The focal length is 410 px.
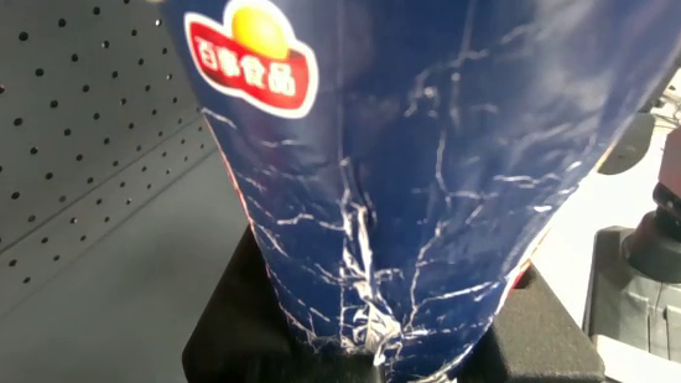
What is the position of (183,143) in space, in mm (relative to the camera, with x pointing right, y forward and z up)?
(-158, 405, 49)

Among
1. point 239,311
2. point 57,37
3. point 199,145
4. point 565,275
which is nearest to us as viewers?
point 239,311

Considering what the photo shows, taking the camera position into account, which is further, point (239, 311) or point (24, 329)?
point (24, 329)

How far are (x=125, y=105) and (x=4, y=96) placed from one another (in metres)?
0.088

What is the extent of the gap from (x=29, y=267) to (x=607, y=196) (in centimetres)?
74.8

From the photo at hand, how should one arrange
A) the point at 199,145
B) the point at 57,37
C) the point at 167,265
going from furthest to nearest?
the point at 199,145
the point at 167,265
the point at 57,37

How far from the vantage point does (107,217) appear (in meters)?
0.359

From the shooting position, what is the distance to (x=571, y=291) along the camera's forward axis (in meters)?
0.518

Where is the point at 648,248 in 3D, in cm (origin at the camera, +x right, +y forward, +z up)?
(39.6, 52.4, -7.3)

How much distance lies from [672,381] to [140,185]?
59.9 centimetres

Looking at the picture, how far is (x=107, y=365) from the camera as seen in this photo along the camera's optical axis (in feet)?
0.948

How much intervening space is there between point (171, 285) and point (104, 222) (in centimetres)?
8.7

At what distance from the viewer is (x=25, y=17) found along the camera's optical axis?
0.763 ft

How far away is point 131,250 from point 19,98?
155mm

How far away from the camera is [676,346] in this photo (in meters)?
0.481

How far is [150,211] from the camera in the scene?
0.386 metres

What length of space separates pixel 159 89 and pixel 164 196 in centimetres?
10.9

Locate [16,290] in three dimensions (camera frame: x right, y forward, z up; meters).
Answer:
(-0.250, 0.307, -0.076)

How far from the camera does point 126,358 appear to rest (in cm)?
29.4

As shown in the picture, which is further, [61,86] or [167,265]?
[167,265]

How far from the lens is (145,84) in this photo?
0.330m

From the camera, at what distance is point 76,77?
0.276m

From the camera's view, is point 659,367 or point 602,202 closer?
point 659,367
